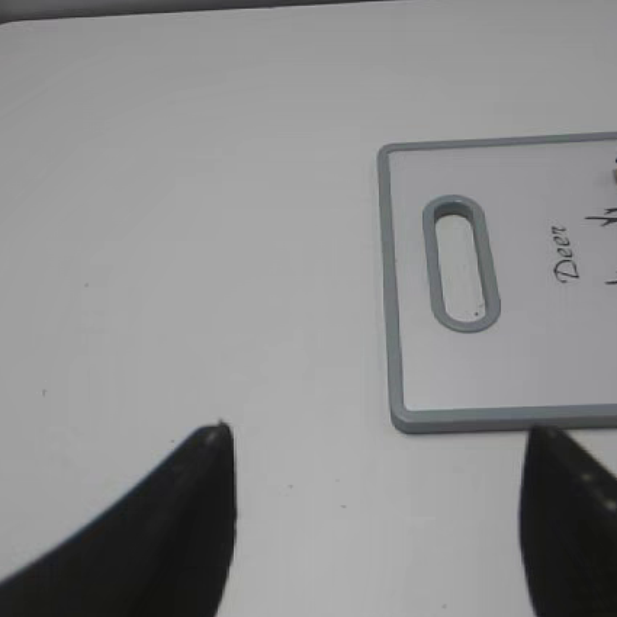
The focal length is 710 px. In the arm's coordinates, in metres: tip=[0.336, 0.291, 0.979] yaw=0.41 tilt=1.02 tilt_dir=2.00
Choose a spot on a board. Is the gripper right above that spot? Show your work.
Board: pixel (521, 340)
Going straight down, the gripper lands: below the image
Gap right in the image ≈ 0.080 m
Gap up in the image ≈ 0.176 m
Image right, in the arm's axes = (cos(yaw), sin(yaw)) = (cos(0.41), sin(0.41)) = (0.917, 0.399)
Image up, in the arm's axes = (-sin(yaw), cos(yaw)) = (-0.399, 0.917)
Move = gap right × image right + gap up × image up = 0.080 × (0.917, 0.399) + 0.176 × (-0.399, 0.917) = (0.003, 0.193) m
Goal = tip + move = (0.336, 0.291) + (0.003, 0.193) = (0.339, 0.484) m
Length of the move = √(0.003² + 0.193²) = 0.193 m
Lined up (within 0.02 m)? 0.193 ≥ 0.02, so no
